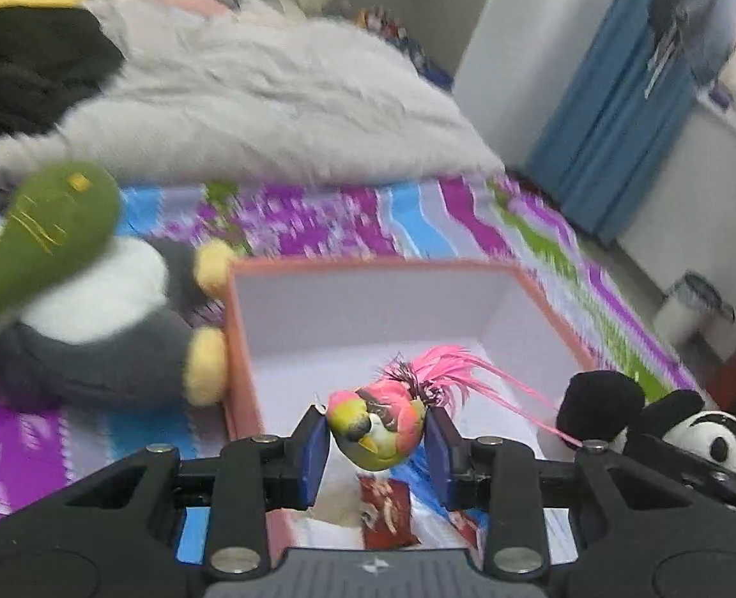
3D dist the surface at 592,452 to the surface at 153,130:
59.1 centimeters
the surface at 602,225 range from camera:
212.3 centimeters
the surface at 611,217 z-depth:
208.5 centimeters
